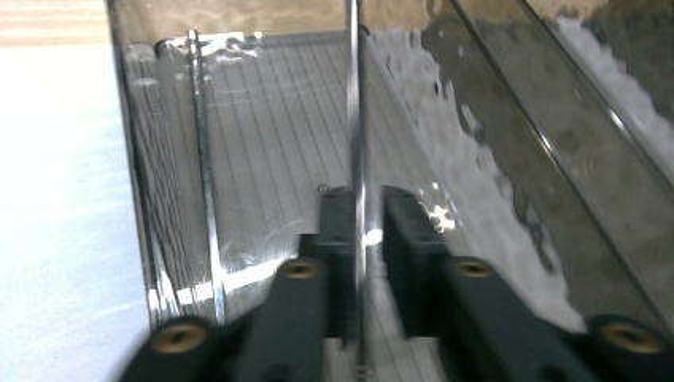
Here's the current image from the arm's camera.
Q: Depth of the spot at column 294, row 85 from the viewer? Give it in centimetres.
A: Its depth is about 22.5 centimetres.
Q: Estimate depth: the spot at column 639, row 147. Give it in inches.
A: The camera is 10.7 inches from the spot at column 639, row 147.
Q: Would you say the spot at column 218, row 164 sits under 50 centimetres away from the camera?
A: Yes
